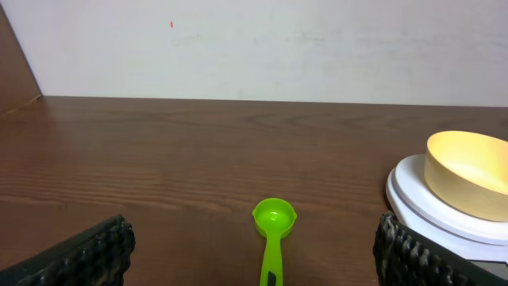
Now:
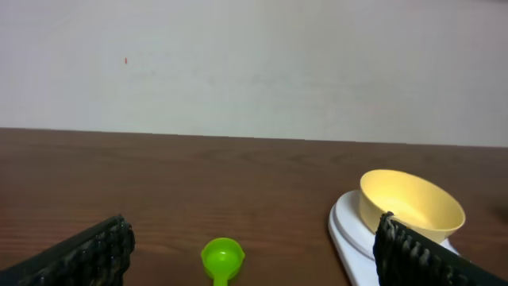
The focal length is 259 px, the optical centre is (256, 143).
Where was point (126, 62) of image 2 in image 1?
[172, 25]
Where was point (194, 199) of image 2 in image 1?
[242, 161]
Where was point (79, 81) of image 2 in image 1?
[129, 48]
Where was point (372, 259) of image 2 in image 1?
[439, 227]
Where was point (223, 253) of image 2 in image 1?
[274, 213]
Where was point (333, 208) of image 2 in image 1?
[392, 173]
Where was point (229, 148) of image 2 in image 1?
[275, 112]
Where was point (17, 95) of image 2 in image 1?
[77, 65]
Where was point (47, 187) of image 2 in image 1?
[108, 147]
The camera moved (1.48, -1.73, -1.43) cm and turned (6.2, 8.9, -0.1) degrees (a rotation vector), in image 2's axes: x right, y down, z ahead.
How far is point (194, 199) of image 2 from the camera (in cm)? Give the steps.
In image 1: (242, 161)
Lens distortion: small
With the camera's turn undone = (242, 161) rotated by (-6.2, -8.9, 0.1) degrees = (200, 190)
Disparity in y = 190 - 199 = -9 px, too small to triangulate
Estimated depth ≈ 41.0 cm
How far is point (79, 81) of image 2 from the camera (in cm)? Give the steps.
In image 1: (129, 48)
Lens distortion: small
With the camera's turn undone = (129, 48) rotated by (-6.2, -8.9, 0.1) degrees = (80, 71)
Disparity in y = 71 - 81 = -10 px
Pixels from centre = 71 - 143 = -72 px
Depth = (focal length × move down - pixels from centre × move ahead) / disparity = (259 × (-1.73) - (-72) × (-1.43)) / (-10) = (-448.07 - 102.96) / (-10) = -551.03 / (-10) = 55.1 cm
